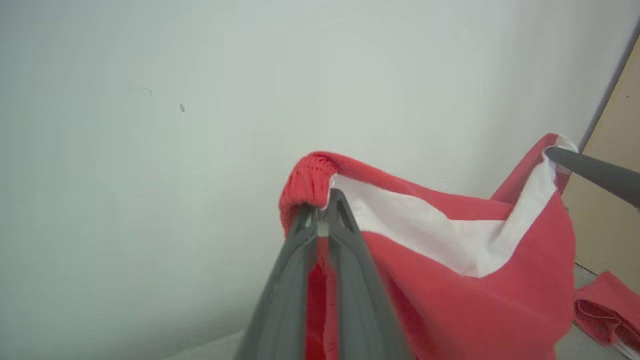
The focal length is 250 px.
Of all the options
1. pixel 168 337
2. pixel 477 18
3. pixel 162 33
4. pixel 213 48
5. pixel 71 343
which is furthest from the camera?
pixel 477 18

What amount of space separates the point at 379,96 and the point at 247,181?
0.835ft

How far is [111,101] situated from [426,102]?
479mm

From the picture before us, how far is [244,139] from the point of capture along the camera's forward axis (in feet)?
1.061

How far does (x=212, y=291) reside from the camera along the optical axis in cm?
38.2

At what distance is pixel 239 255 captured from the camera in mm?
385

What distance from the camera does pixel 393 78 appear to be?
1.326 ft

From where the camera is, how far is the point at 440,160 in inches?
21.54

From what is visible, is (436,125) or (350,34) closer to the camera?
(350,34)

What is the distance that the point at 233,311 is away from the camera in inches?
16.44

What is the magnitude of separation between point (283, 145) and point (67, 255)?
29.3 centimetres

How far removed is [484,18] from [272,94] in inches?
17.40

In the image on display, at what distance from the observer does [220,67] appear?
28.1 cm

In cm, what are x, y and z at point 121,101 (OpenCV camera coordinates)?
(-21.0, -9.3, 24.7)

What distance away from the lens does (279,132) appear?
0.344m

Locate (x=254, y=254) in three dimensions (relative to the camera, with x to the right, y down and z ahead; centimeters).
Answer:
(-11.0, 10.6, 39.8)

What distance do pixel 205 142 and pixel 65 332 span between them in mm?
312

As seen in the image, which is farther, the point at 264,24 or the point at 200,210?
the point at 200,210

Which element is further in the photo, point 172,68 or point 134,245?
point 134,245

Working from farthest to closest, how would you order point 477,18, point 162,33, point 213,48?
point 477,18, point 213,48, point 162,33

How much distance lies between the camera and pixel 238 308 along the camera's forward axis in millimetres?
421

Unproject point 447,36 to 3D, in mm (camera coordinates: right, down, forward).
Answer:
(223, -274, 422)

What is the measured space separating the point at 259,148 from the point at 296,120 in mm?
66
